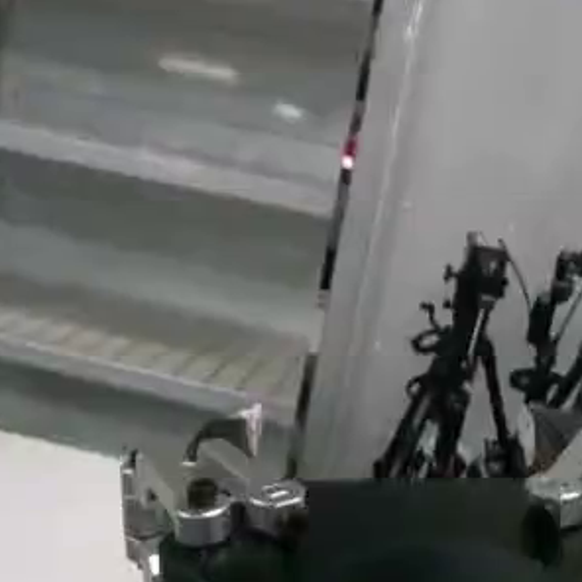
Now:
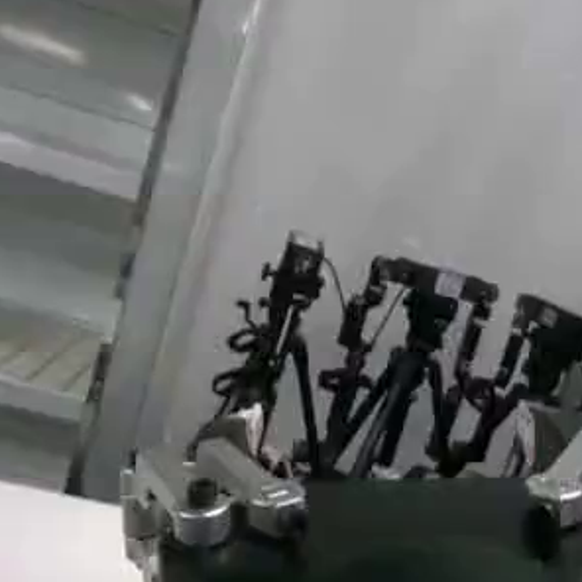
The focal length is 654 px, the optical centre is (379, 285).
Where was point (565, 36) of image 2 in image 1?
out of view
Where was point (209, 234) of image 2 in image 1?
[386, 240]
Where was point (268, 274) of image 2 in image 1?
[450, 276]
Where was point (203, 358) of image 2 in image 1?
[395, 362]
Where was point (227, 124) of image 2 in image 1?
[396, 131]
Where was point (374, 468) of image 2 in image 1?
hidden
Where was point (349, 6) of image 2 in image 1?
out of view
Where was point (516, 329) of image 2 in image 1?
out of view
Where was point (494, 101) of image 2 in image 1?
out of view
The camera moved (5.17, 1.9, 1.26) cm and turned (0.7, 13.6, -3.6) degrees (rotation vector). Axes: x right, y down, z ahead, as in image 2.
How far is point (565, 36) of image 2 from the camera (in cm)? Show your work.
In image 1: out of view, so can't triangulate
Depth by eye ≈ 161.4 cm
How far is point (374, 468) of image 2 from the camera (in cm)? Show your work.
In image 1: hidden, so can't triangulate
Depth by eye ≈ 127.6 cm
